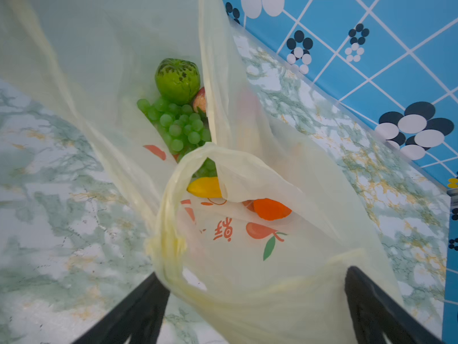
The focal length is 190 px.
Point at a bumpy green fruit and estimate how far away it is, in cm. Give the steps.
Position in the image: (177, 73)
Endpoints: (167, 98), (188, 61)
Apparent size = sqrt((188 - 167)**2 + (98 - 61)**2) = 43 px
True size ~ 6.9 cm
Distance from the camera = focal length * true size / apparent size = 190 * 6.9 / 43 = 30.5 cm
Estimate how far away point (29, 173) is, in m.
0.263
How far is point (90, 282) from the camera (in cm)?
25.0
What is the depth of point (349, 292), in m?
0.092
